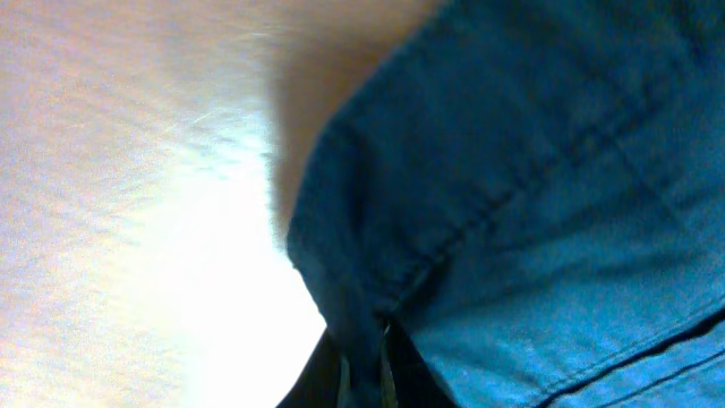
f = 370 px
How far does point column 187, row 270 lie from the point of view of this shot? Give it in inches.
~3.9 inches.

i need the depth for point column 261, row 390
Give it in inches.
~4.6 inches.

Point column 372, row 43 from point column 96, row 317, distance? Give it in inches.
~4.3 inches.

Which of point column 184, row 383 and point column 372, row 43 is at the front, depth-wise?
Point column 372, row 43.

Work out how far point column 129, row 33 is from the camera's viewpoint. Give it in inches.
~3.0 inches.

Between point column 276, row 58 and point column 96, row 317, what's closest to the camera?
Point column 276, row 58.

